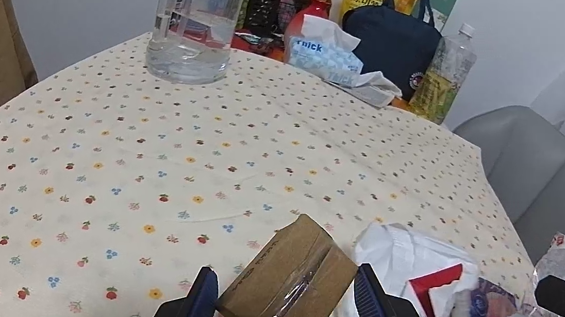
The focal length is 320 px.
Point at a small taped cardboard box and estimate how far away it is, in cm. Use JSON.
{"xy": [282, 298], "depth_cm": 10.2}
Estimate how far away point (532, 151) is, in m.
0.557
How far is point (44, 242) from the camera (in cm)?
15.8
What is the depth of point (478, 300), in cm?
21.5
